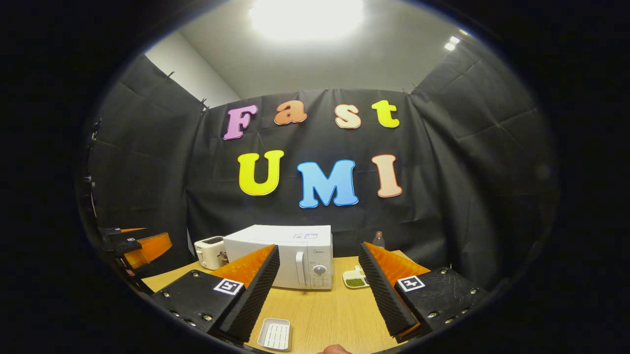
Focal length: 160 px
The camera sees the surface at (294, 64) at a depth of 67.7 inches.
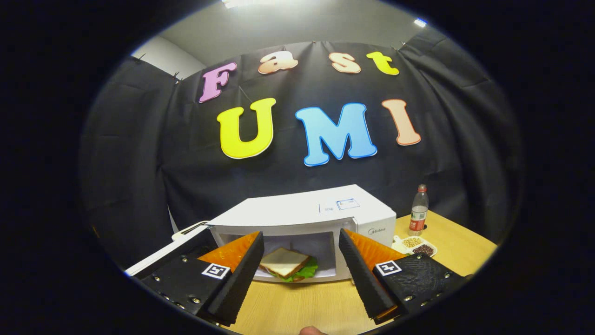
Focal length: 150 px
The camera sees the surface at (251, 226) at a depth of 10.5 inches.
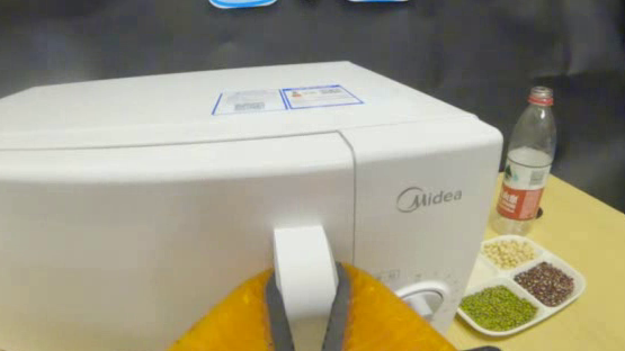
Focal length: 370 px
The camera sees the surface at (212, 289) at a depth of 6.7 inches.
